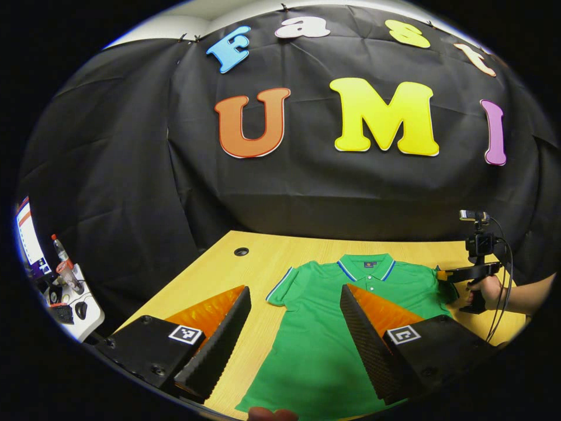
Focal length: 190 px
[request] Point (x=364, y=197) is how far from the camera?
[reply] 536 mm
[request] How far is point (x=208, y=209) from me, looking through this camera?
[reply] 779 mm
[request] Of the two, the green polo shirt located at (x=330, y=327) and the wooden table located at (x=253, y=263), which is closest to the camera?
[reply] The green polo shirt
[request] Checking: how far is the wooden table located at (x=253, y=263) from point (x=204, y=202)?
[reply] 404 mm
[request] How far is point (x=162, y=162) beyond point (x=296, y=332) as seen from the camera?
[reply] 379 mm
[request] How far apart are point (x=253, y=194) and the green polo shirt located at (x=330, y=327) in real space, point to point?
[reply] 543 mm
